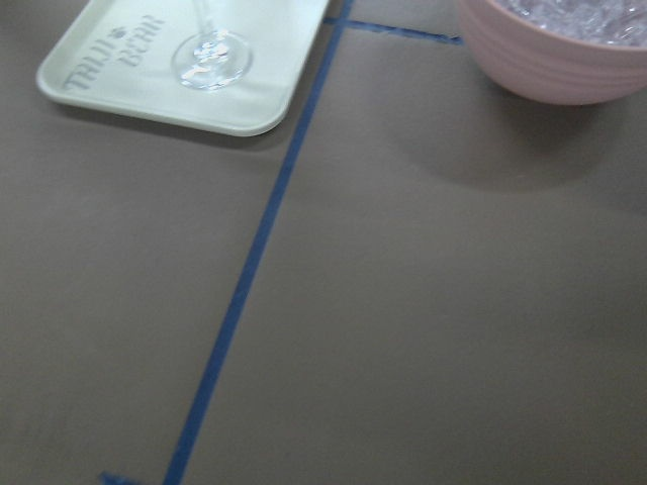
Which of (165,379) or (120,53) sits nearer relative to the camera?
(165,379)

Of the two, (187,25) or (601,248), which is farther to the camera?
(187,25)

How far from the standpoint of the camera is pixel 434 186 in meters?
0.356

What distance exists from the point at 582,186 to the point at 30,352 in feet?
1.313

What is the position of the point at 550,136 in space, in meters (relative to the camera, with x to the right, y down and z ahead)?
(0.181, -0.087, 0.375)

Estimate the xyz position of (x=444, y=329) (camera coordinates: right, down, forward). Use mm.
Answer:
(78, 55, 306)

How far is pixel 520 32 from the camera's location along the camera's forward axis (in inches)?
11.85

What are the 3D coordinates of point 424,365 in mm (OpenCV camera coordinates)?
(63, 76, 296)

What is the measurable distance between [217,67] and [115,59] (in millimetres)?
94

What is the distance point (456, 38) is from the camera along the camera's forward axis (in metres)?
0.432

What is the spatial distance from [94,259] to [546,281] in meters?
0.314

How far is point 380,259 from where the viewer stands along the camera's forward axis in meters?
0.330

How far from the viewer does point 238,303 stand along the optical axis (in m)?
0.317

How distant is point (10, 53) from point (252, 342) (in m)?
0.367

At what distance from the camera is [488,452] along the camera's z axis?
0.893ft

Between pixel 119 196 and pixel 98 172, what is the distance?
1.23 inches

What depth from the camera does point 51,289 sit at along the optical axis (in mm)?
319

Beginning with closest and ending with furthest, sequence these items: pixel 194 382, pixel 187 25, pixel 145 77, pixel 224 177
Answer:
pixel 194 382 → pixel 224 177 → pixel 145 77 → pixel 187 25

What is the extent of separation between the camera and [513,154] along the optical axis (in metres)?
0.368

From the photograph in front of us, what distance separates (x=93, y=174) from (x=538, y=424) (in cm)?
35.7

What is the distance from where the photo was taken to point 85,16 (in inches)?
17.32

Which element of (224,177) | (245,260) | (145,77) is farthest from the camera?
(145,77)

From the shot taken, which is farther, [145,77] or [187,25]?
[187,25]
